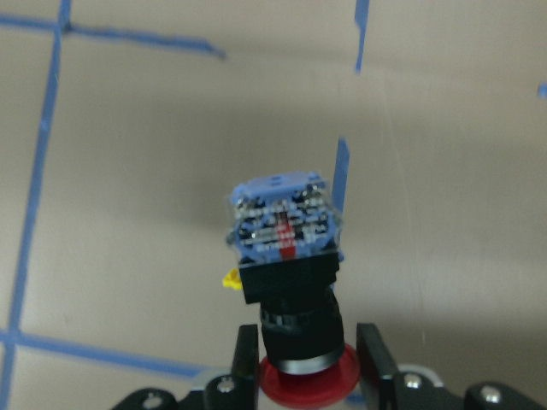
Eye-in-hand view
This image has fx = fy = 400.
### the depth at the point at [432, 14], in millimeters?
The camera is 306 mm from the point at [432, 14].

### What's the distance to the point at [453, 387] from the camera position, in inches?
Somewhere near 11.3 in.

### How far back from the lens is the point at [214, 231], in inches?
Around 12.0 in.

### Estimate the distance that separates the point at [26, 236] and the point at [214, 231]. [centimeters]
I get 15.2 cm.

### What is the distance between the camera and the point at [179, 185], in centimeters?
Roughly 30.9 cm.

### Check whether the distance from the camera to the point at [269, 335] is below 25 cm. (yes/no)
Yes.

